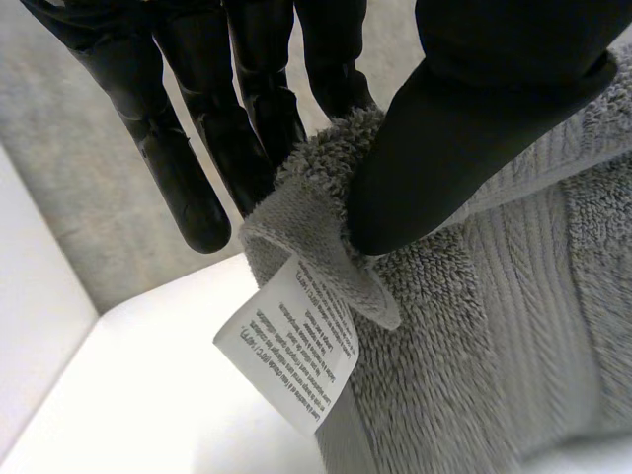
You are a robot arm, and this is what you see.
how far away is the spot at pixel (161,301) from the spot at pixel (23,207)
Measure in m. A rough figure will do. Approximately 0.23 metres.
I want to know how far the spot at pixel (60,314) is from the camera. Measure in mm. Approximately 520 millimetres.
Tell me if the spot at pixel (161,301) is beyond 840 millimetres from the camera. No.
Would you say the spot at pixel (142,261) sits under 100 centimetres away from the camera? Yes.
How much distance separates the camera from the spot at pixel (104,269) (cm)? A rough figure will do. Approximately 63 centimetres.
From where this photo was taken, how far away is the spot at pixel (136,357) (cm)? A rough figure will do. Approximately 42 centimetres.
